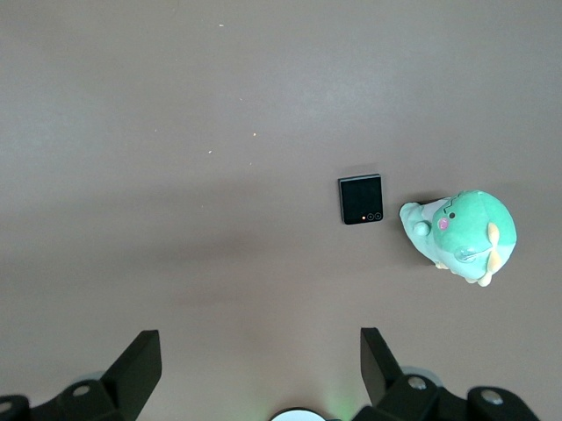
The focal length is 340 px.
Question: Keeping the camera still, which direction would the pale green soft toy have to move to be centred left-to-right in the image? Pick left or right.
[a] left
[b] right
Answer: a

Question: Look at the black phone: is the pale green soft toy to its left or its right in the photo?
[a] right
[b] left
Answer: a

Question: Does the black phone span less than 3cm in width?
[a] No
[b] Yes
Answer: a

